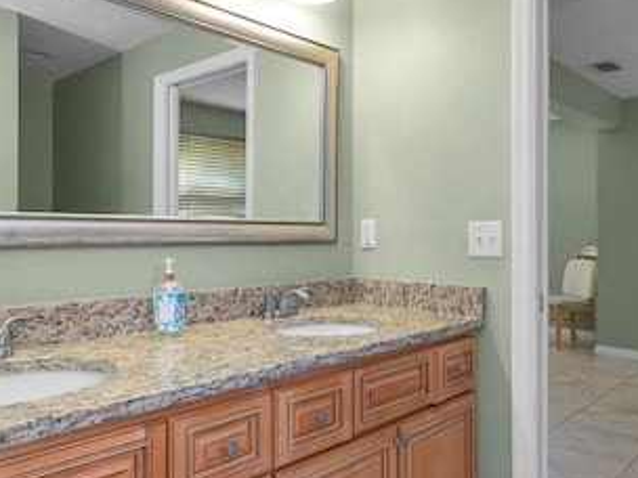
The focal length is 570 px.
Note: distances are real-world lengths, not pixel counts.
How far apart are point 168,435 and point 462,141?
4.72 feet

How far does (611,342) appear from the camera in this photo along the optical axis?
5.49m

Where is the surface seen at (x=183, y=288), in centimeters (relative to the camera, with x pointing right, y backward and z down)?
(-42, -174, 15)

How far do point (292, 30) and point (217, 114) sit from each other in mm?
465

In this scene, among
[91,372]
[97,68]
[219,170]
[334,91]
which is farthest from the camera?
[334,91]

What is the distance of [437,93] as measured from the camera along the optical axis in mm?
2088

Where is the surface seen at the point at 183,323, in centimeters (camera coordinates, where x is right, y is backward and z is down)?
(-39, -163, 25)

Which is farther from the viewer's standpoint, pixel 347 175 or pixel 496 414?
pixel 347 175

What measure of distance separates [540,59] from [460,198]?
0.50 meters

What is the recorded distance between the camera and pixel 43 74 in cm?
148

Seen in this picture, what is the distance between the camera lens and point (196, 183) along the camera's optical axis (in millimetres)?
1812

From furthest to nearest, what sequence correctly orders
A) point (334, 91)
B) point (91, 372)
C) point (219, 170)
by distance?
point (334, 91) → point (219, 170) → point (91, 372)

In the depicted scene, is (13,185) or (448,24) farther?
(448,24)

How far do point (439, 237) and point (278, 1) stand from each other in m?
1.01

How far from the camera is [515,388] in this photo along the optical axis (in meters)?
1.86

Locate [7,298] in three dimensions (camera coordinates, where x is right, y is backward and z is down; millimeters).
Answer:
(-761, -1361, 148)

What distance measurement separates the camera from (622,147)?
546cm

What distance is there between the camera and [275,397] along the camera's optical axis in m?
1.23

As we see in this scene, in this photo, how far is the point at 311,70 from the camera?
7.17ft

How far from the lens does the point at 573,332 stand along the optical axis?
5.99 metres

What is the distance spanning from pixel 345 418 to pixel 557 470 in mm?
1982

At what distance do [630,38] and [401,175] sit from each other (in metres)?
2.61
